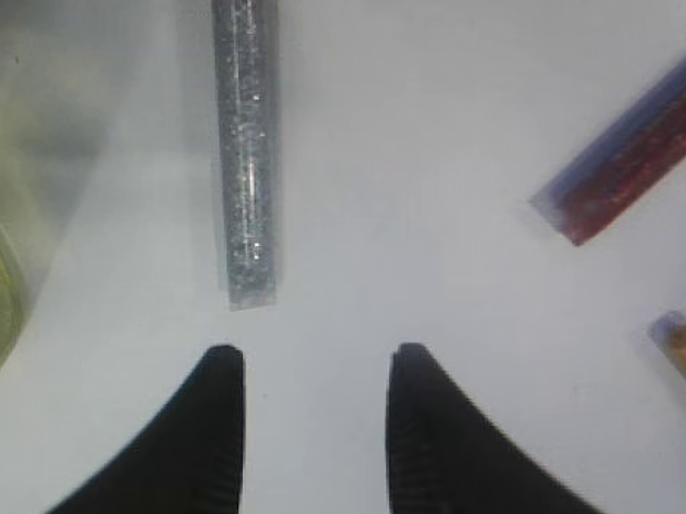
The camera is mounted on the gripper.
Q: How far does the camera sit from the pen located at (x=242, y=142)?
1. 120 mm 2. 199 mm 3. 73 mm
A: 2.
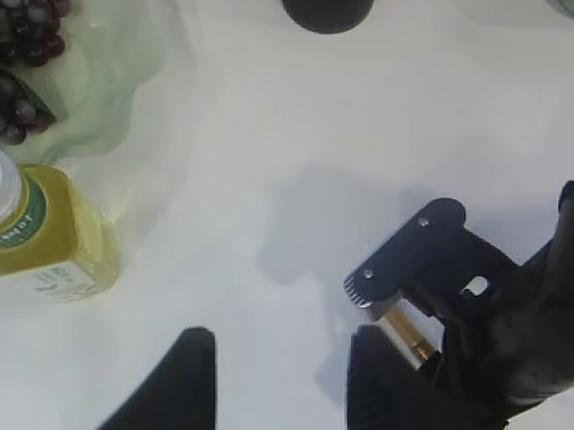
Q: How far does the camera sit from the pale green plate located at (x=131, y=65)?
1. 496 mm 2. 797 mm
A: 1.
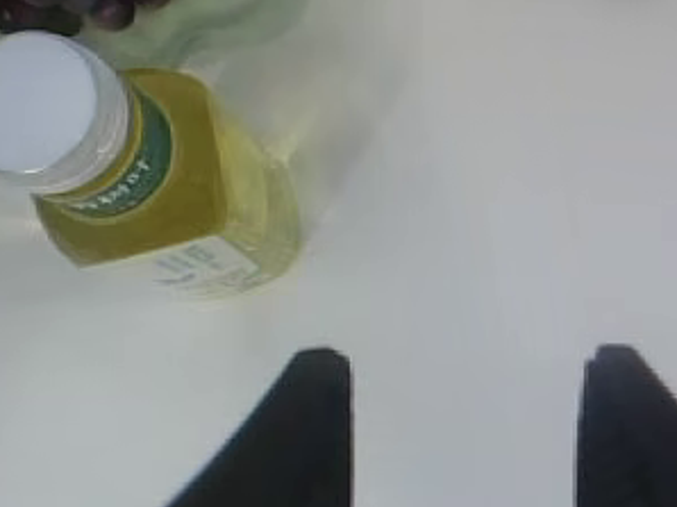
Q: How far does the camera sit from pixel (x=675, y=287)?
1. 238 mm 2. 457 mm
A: 2.
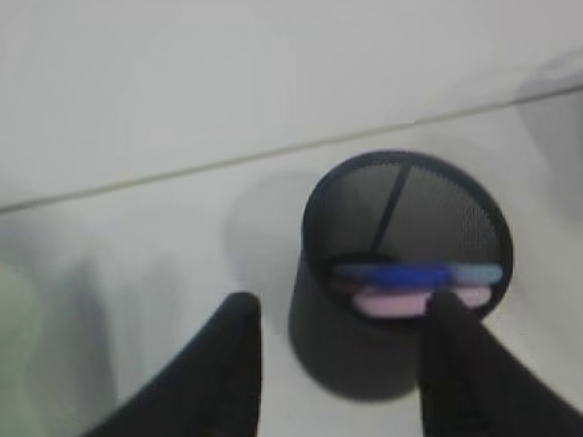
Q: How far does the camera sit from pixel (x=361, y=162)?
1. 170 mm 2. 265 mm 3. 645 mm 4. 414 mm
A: 2.
